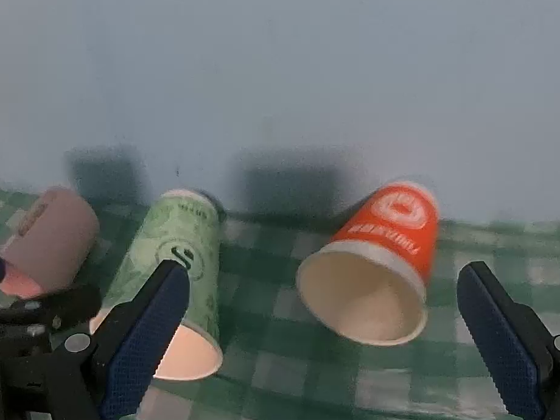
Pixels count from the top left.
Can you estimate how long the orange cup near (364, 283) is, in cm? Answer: 10.7 centimetres
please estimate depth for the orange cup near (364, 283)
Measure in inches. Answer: 10.8 inches
